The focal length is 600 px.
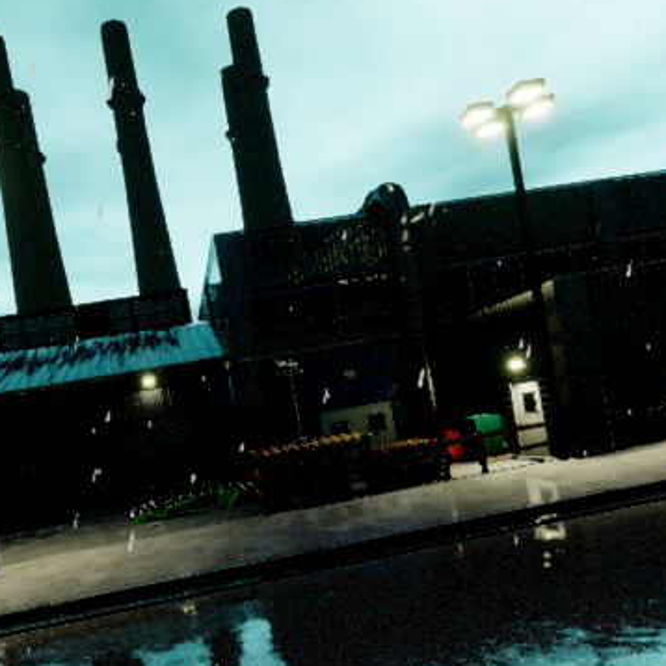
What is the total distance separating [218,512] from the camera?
60.2 feet

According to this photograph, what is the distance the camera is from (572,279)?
58.7ft

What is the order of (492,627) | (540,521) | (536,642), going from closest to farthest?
(536,642), (492,627), (540,521)

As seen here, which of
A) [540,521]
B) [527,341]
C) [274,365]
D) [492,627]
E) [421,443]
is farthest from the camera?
[274,365]

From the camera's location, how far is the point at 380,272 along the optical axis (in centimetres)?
2546

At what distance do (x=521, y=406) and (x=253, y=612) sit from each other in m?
13.9

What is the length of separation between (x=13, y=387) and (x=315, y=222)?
45.4 ft

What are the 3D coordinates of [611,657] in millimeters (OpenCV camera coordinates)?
(2662, 3154, 5759)

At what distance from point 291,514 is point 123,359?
525 inches

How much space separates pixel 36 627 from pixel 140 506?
13.7 metres

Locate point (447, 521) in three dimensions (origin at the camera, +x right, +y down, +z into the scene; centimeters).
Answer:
(216, 368, 1148)

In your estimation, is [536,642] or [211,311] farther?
[211,311]

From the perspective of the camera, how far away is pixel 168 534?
1470 centimetres

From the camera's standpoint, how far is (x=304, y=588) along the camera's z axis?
9219 millimetres

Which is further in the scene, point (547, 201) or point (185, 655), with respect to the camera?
point (547, 201)

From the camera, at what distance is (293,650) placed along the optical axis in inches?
266

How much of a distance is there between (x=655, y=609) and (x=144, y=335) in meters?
25.9

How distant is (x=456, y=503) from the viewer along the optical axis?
43.8 ft

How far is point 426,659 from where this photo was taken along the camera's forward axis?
612 centimetres

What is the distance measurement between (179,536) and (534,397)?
1169cm

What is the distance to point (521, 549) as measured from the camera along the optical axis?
9895mm

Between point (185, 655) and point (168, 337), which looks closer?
point (185, 655)

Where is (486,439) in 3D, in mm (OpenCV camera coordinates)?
(4965, 3673, 20416)
